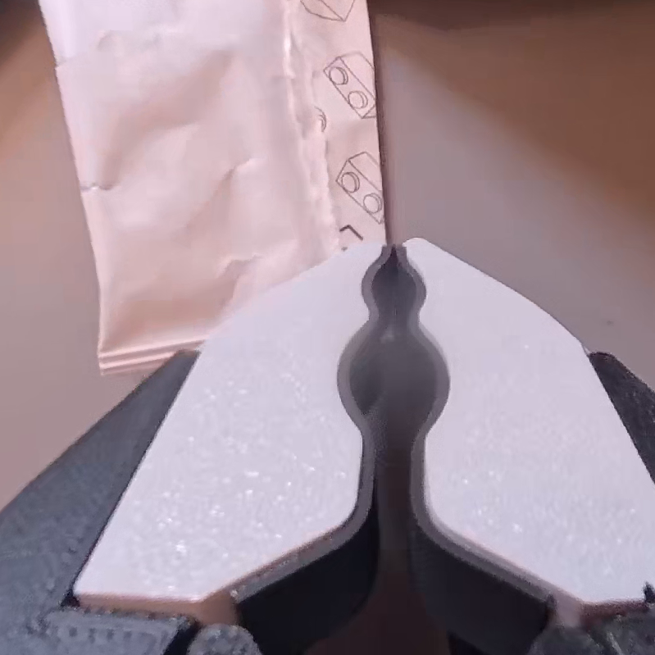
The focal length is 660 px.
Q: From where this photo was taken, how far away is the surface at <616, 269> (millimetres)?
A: 153 millimetres
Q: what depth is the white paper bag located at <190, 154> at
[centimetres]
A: 15.0 centimetres
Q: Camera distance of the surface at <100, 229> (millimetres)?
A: 147 millimetres
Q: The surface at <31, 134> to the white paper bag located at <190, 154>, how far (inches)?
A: 1.3 inches
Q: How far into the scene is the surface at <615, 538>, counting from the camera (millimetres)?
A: 68 millimetres
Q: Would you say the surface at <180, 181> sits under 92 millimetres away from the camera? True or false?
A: false
